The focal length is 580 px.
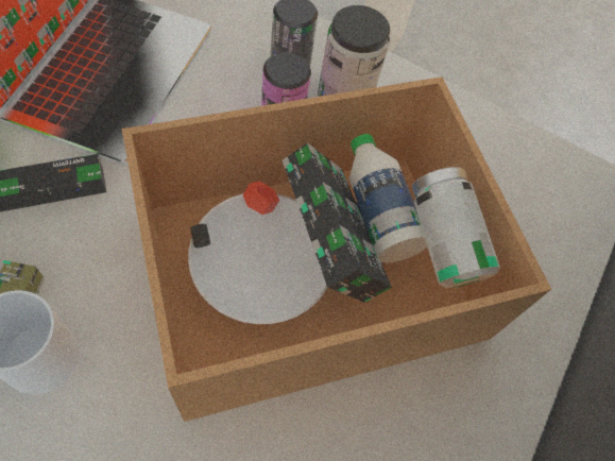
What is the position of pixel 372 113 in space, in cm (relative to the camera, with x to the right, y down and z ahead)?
(8.4, -15.2, 74.9)

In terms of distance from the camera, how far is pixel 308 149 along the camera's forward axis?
70.1 centimetres

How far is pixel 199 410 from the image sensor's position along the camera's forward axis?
0.642 meters

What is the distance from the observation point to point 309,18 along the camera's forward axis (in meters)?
0.834

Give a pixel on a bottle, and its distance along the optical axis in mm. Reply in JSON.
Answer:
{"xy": [385, 202], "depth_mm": 680}

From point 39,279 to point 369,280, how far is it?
0.411 m

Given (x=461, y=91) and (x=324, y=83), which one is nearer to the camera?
(x=324, y=83)

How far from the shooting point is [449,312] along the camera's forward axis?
586 millimetres

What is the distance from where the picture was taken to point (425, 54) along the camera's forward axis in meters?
2.183

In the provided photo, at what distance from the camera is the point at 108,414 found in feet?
2.190

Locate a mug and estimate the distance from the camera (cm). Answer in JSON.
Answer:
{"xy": [17, 340], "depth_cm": 69.3}

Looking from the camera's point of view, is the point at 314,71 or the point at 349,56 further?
the point at 314,71

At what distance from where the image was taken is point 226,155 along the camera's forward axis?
73.8cm

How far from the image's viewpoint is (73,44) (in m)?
0.911

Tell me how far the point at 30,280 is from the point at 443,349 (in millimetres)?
516

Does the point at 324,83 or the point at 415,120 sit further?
the point at 324,83

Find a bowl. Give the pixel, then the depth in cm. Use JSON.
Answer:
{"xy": [257, 262], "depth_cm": 77.0}

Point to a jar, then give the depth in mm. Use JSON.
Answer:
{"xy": [454, 228], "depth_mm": 621}

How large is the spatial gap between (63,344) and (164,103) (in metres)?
0.404

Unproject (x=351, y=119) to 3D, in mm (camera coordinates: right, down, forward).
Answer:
(56, -143, 747)

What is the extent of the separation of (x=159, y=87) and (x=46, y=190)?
24.0 cm
